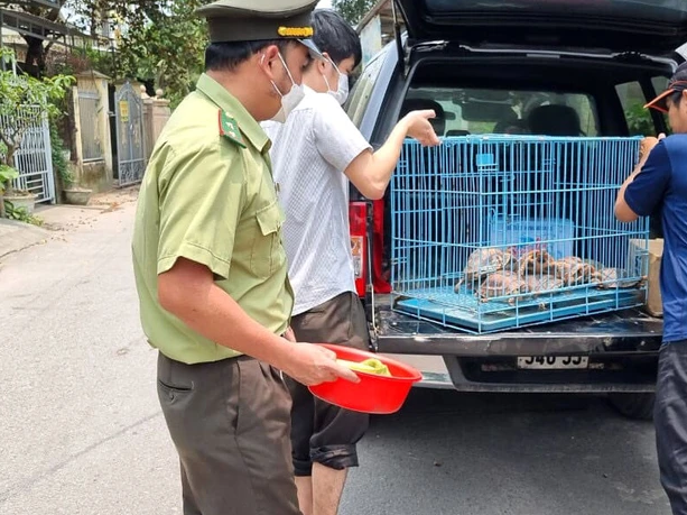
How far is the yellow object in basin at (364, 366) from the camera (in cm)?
233.2
